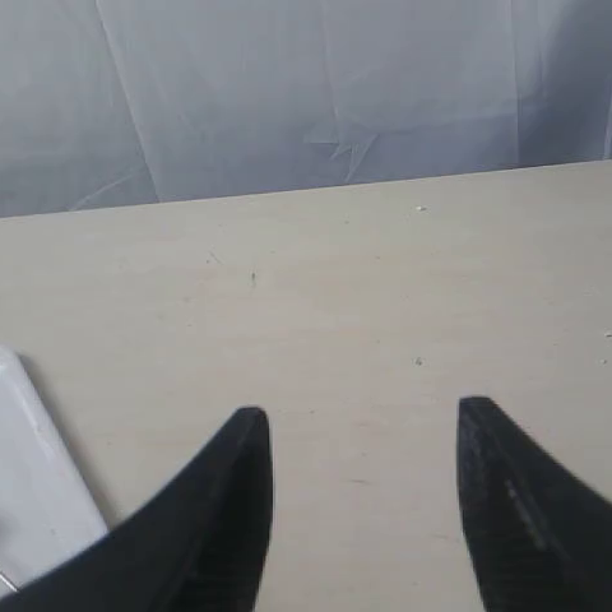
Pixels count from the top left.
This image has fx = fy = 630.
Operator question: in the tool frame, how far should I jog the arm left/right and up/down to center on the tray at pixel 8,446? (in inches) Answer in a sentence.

The sideways and vertical offset from the gripper's axis to the tray at pixel 8,446 is 7.9 in to the left and 5.6 in down.

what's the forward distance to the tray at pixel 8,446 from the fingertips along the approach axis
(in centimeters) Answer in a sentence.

To be level with the tray at pixel 8,446, the gripper must still advance 21.1 cm.

